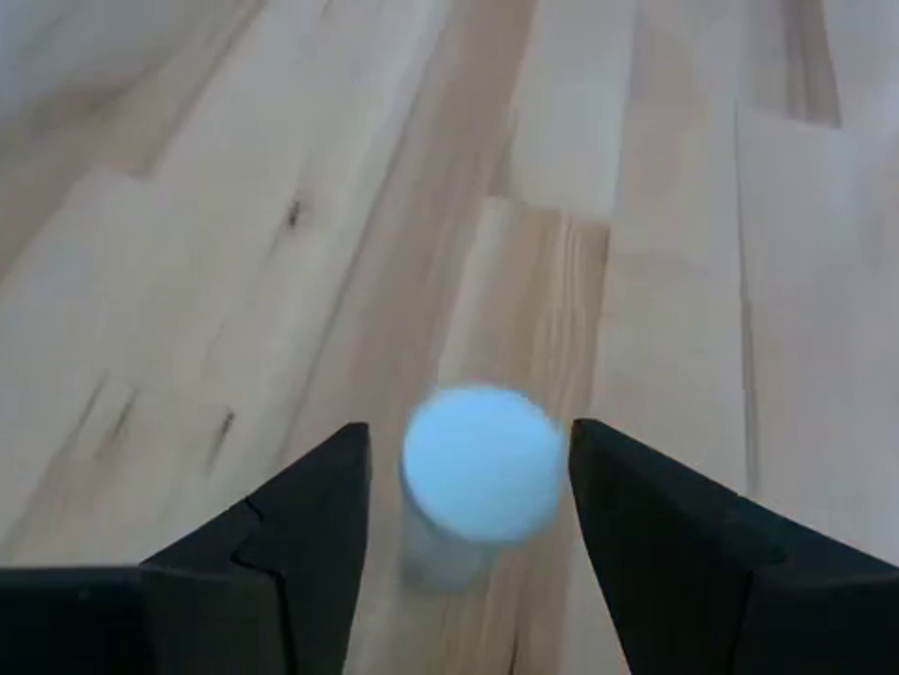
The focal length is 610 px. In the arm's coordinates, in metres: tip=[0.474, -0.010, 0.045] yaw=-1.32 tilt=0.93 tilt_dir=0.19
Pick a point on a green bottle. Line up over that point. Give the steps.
Green bottle: at (478, 475)
Spot straight below the gripper: (470, 449)
Gap right in the image ≈ -0.002 m
Gap up in the image ≈ -0.012 m
Image right, in the arm's axes = (cos(yaw), sin(yaw)) = (cos(-1.32), sin(-1.32)) = (0.248, -0.969)
Image up, in the arm's axes = (-sin(yaw), cos(yaw)) = (0.969, 0.248)
Move = gap right · image right + gap up · image up = -0.002 · (0.248, -0.969) + (-0.012) · (0.969, 0.248) = (-0.012, -0.001) m
Goal = tip + move = (0.474, -0.010) + (-0.012, -0.001) = (0.462, -0.011) m
Length of the move = √((-0.012)² + (-0.001)²) = 0.012 m
Lined up already (within 0.02 m)? 0.012 < 0.02, so yes
